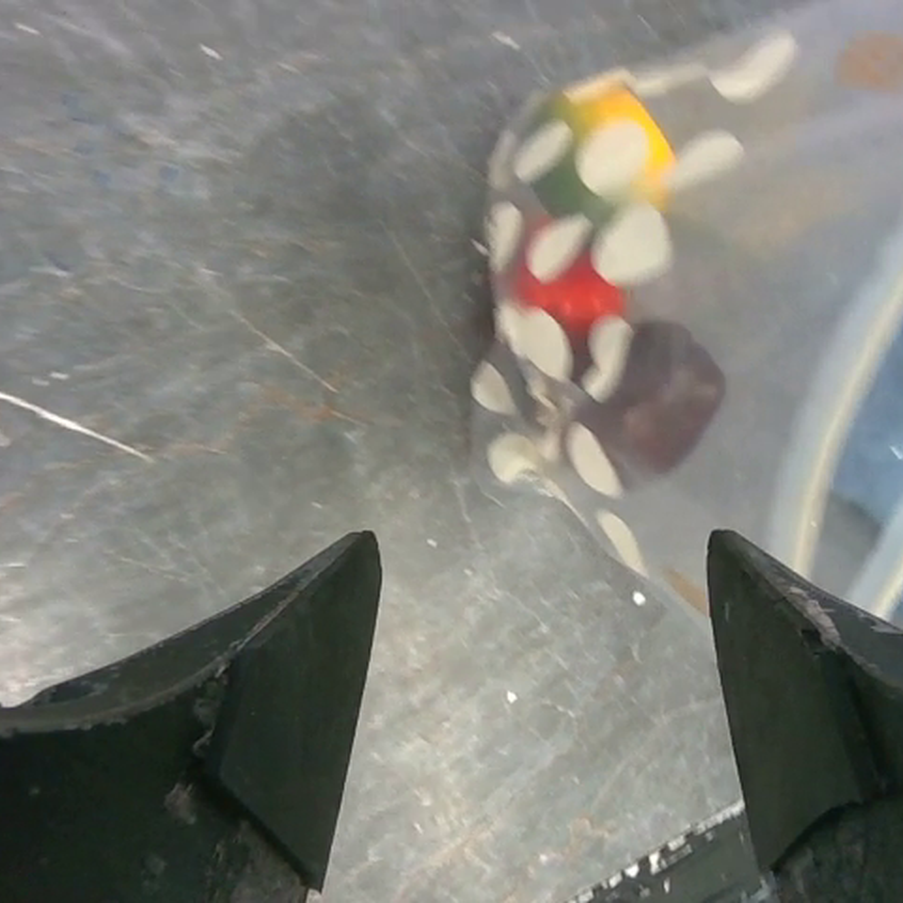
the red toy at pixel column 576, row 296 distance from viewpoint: 29 cm
